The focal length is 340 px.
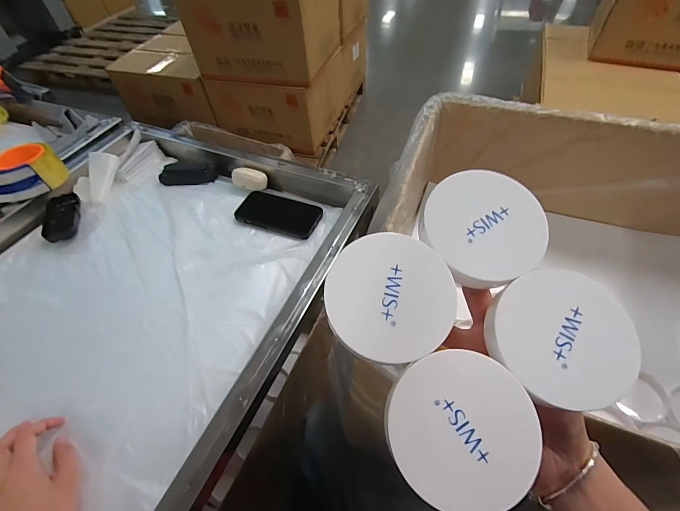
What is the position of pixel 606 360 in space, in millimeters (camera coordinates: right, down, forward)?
(147, 58, 188)

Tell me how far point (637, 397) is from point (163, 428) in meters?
0.677

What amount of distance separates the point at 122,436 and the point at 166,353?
0.104 meters

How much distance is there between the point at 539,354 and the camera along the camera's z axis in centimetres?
18.9

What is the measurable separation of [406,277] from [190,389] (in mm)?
357

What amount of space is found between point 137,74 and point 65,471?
1.886m

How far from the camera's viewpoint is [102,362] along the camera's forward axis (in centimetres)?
46.0

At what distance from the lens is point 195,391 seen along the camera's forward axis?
428 millimetres

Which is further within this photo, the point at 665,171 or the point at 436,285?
the point at 665,171

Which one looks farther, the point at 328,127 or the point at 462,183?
the point at 328,127

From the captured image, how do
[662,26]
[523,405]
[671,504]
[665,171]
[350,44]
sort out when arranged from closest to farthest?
[523,405], [671,504], [665,171], [662,26], [350,44]

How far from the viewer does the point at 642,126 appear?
1.696 feet

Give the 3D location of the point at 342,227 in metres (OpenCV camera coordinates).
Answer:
(0.004, -0.044, 0.539)

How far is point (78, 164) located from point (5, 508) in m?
0.605

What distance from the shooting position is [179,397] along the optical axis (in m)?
0.424

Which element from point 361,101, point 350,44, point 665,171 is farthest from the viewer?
point 361,101

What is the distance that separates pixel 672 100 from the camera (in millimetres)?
1249

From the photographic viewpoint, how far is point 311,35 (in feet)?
4.367

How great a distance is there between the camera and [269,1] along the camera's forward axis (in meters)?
1.253

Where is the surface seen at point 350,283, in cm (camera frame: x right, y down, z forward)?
(0.6, 1.7, 20.1)

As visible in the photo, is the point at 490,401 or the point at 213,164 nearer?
the point at 490,401

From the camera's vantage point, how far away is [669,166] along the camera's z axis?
551mm

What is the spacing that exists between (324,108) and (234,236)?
131.1 cm
